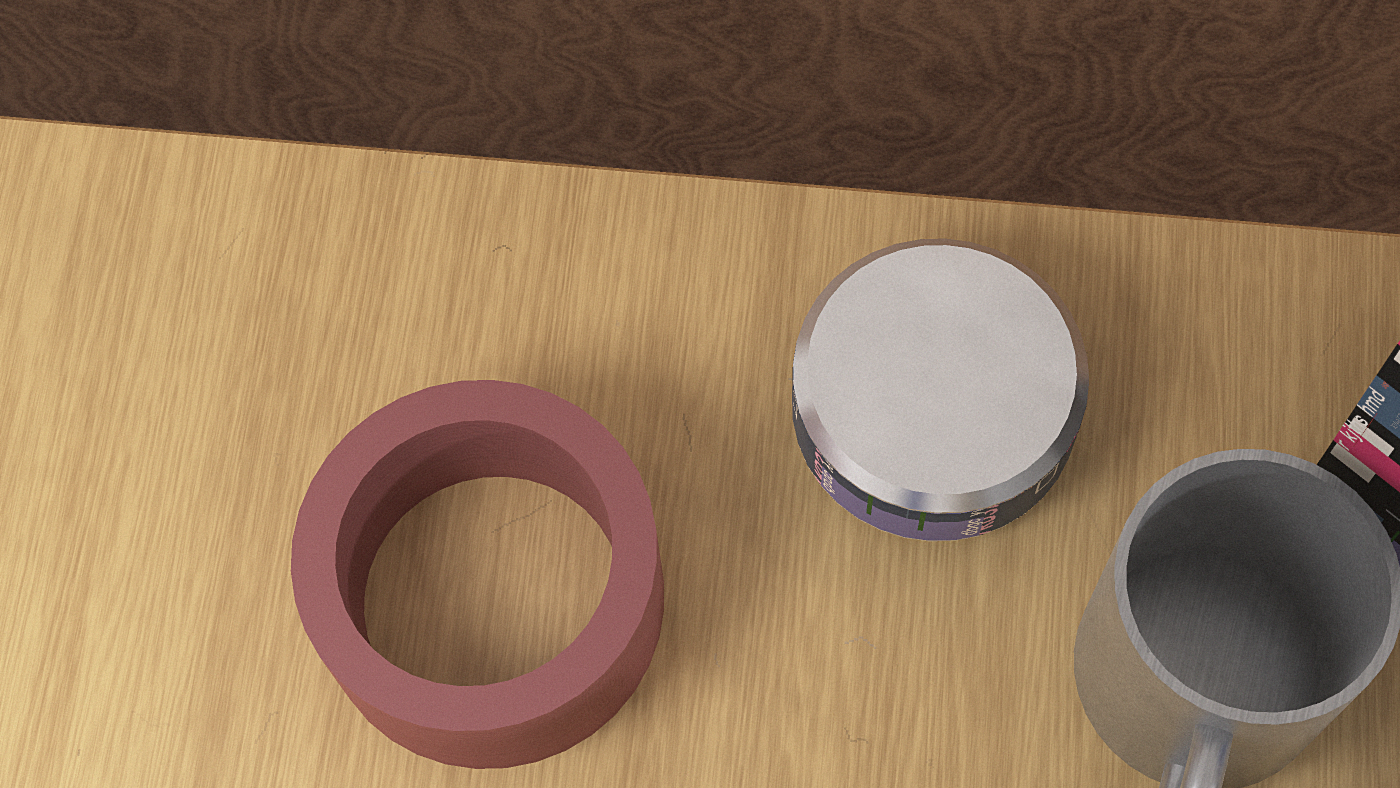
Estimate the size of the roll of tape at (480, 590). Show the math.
Real size ≈ 10.8 cm
Edge pixels: (439, 385), (515, 765)
Size in pixels = √((515 - 439)² + (765 - 385)²) = 388 px
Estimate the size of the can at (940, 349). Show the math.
Real size ≈ 8.8 cm
Edge pixels: (940, 239), (940, 540)
Size in pixels = 540 - 239 = 301 px
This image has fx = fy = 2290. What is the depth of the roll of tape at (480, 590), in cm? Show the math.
Distance from the camera = focal length × real size / size in pixels = 2290 × 10.8 / 388 = 63.7 cm
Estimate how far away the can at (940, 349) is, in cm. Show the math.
Distance from the camera = focal length × real size / size in pixels = 2290 × 8.8 / 301 = 67.0 cm
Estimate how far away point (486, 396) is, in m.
0.642
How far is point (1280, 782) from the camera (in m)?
0.644
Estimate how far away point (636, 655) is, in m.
0.635
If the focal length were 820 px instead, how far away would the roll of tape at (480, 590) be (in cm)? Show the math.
Distance from the camera = focal length × real size / size in pixels = 820 × 10.8 / 388 = 22.8 cm
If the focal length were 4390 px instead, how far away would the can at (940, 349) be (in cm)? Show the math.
Distance from the camera = focal length × real size / size in pixels = 4390 × 8.8 / 301 = 128.3 cm
